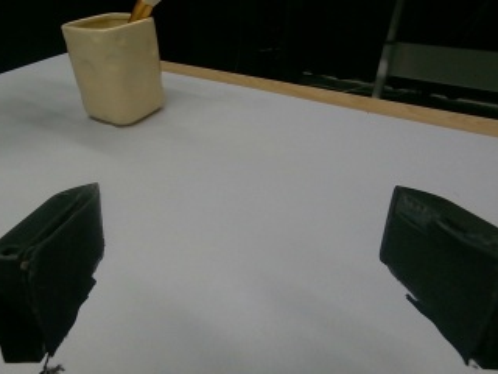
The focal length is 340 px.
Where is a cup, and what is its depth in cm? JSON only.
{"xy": [111, 44], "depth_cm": 35.0}
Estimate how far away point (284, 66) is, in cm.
193.9
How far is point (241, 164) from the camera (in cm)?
33.2
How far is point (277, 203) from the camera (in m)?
0.282
